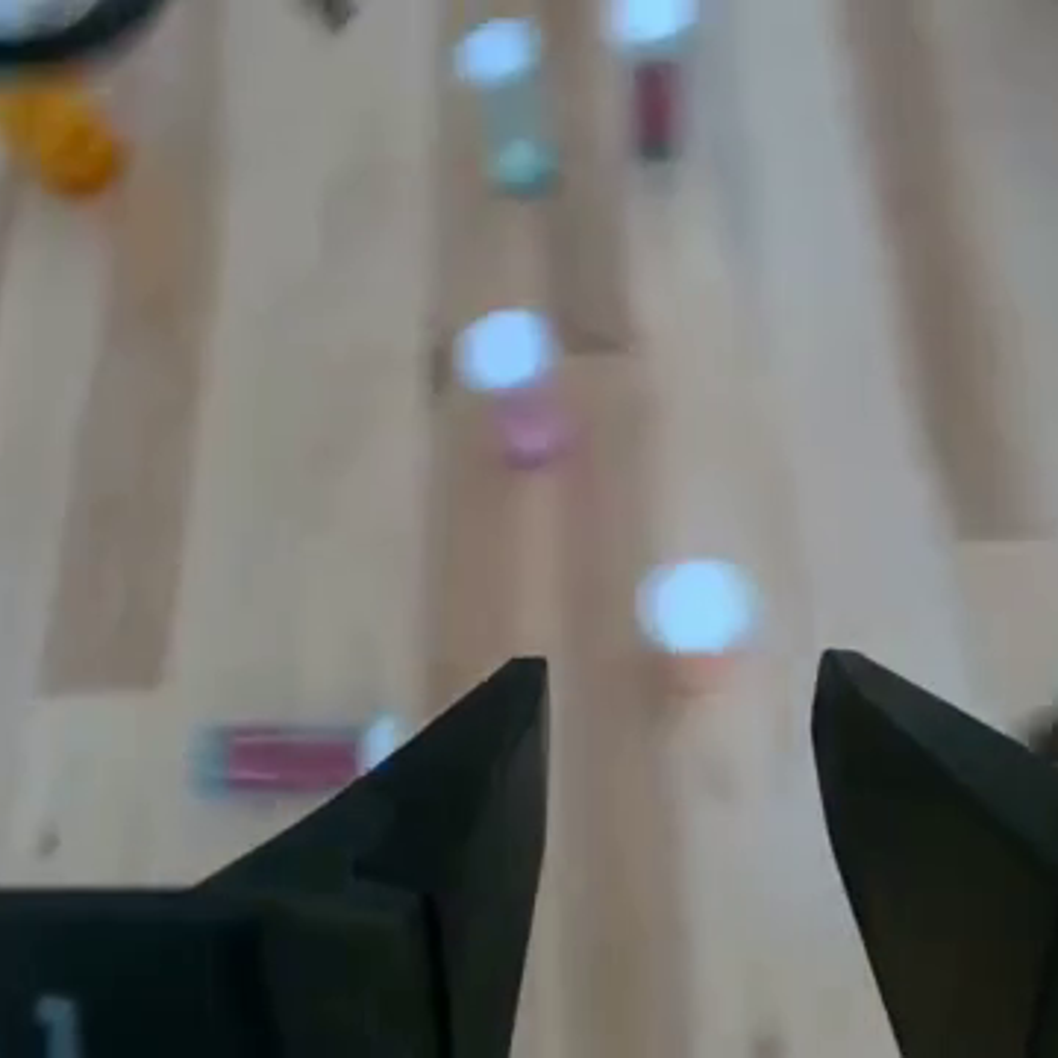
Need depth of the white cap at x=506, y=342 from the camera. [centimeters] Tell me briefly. Looking through the camera, the white cap at x=506, y=342 is about 28.6 centimeters away.
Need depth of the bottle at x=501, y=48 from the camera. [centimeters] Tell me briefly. Looking through the camera, the bottle at x=501, y=48 is about 32.9 centimeters away.
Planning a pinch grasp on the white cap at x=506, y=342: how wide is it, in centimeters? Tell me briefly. The real-world width of the white cap at x=506, y=342 is close to 2.9 centimeters.
